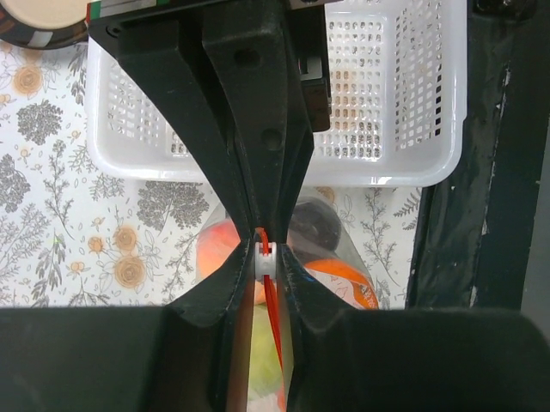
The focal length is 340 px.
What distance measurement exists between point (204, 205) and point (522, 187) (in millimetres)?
380

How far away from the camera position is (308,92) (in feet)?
0.471

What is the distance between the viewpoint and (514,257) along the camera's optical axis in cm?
39.0

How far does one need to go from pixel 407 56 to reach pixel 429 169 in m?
0.157

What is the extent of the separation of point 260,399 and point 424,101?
316 mm

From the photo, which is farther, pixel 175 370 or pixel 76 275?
pixel 76 275

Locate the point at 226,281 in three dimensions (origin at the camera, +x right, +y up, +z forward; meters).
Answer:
(-0.012, -0.021, 0.096)

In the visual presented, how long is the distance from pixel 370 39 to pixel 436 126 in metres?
0.170

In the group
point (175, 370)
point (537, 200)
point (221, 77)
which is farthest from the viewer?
point (537, 200)

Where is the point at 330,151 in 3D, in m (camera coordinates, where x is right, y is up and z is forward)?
(0.075, 0.070, 0.409)

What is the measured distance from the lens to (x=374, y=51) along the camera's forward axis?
413 millimetres

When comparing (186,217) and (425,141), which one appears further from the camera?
(186,217)

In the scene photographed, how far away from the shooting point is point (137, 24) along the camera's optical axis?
99 mm

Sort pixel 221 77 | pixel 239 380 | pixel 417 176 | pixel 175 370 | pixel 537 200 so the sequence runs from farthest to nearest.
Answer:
pixel 537 200, pixel 417 176, pixel 221 77, pixel 239 380, pixel 175 370

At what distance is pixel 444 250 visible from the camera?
0.397 meters

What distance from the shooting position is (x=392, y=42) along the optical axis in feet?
1.353

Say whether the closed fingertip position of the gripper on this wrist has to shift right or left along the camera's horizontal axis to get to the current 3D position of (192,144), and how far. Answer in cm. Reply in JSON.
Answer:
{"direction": "left", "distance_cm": 2.8}

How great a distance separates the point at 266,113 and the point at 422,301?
0.364 metres

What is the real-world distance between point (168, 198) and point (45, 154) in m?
0.176

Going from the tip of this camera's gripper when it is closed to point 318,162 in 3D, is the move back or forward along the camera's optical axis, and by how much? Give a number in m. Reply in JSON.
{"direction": "forward", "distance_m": 0.259}

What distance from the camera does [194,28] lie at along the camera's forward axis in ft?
0.337

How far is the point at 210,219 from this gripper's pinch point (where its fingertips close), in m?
0.264

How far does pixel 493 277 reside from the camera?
390mm

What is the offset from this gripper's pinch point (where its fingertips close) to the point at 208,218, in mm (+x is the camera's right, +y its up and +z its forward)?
(-72, 7, 263)

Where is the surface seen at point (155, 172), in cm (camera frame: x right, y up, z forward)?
(-10.7, 3.5, 32.1)

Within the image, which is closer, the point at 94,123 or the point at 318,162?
the point at 94,123

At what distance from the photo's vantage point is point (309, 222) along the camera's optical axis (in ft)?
0.949
